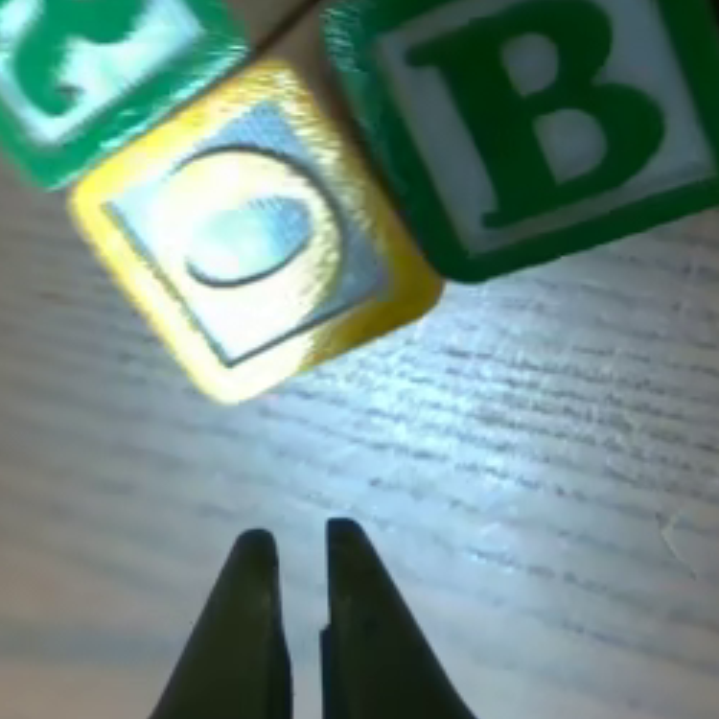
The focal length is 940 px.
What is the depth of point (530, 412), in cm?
13.1
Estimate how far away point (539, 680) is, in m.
0.152
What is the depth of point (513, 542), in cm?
14.2
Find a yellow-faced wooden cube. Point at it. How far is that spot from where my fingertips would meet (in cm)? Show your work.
Where the fingertips would meet: at (273, 605), depth ≈ 9.5 cm
Yellow-faced wooden cube: at (237, 220), depth ≈ 9.5 cm
Ahead = object depth - fingertip depth = 9.5 - 9.5 = 0.0 cm
Right of the fingertips ≈ -0.4 cm
Down from the fingertips ≈ -3.9 cm
Straight-line distance = sqrt(ahead^2 + right^2 + down^2) = sqrt(0.0^2 + (-0.4)^2 + (-3.9)^2) = 3.9 cm
